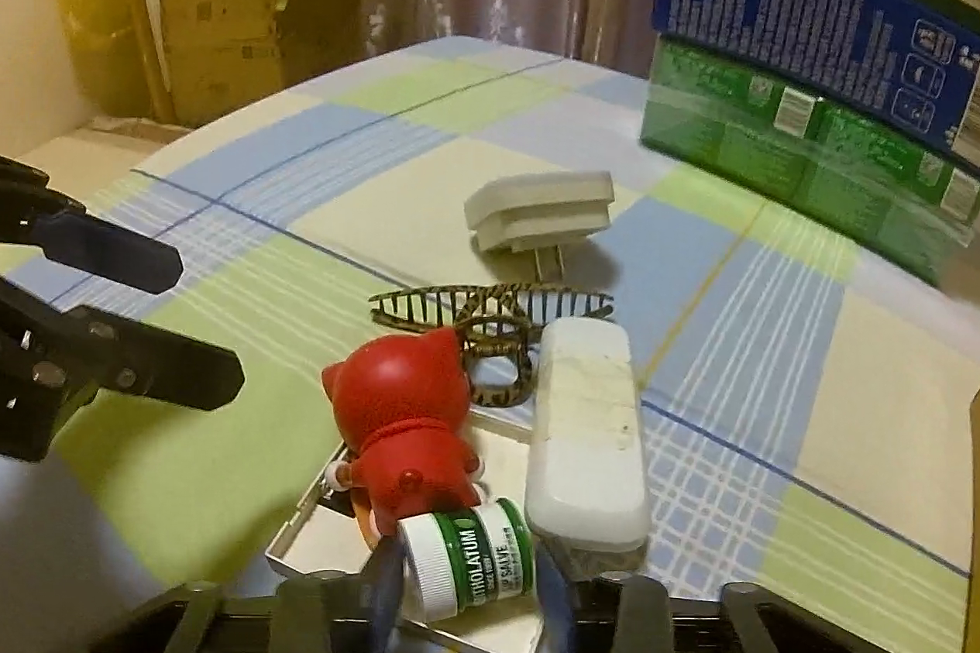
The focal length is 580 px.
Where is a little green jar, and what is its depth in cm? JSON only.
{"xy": [472, 562], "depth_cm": 14.5}
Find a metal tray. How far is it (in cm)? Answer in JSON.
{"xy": [317, 543], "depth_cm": 18.4}
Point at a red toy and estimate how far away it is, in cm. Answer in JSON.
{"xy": [406, 434], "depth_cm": 17.5}
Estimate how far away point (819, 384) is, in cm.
24.5
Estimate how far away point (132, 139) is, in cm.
109.8
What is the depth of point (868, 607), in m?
0.17
